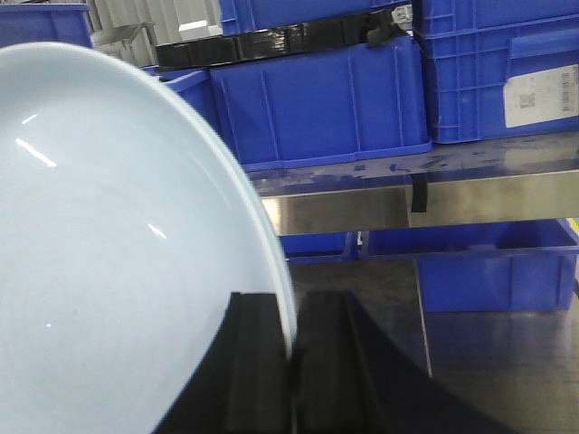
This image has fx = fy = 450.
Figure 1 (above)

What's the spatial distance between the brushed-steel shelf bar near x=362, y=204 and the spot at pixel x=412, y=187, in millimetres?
64 mm.
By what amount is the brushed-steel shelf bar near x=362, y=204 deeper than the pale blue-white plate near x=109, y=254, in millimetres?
410 mm.
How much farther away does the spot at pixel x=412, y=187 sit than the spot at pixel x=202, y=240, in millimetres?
396 mm.
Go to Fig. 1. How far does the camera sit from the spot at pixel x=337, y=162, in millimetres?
708 mm.
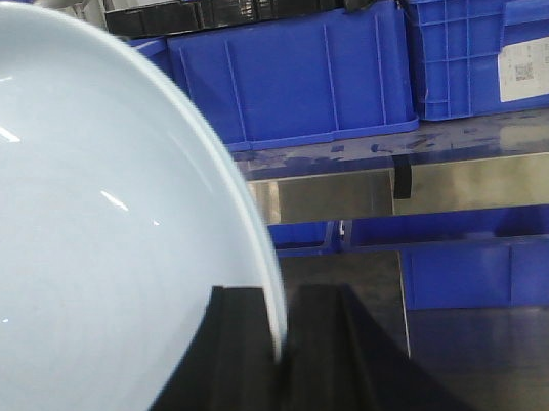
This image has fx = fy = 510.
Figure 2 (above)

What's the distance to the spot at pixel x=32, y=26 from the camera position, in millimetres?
139 mm.
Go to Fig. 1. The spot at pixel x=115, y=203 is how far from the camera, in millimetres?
152 mm.
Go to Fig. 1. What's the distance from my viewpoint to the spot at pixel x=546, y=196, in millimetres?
500 mm.
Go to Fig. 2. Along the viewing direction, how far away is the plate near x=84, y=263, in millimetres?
152 mm.
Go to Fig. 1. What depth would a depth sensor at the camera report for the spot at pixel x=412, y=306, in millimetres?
483 mm.
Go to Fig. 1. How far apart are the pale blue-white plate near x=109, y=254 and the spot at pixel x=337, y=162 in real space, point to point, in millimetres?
578 mm.
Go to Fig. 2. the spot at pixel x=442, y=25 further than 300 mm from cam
Yes.
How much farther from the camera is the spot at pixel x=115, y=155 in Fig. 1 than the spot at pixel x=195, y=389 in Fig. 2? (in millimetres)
68 mm.
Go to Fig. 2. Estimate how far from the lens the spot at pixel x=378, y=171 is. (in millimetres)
534 mm.
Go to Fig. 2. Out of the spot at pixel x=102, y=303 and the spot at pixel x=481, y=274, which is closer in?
The spot at pixel x=102, y=303.
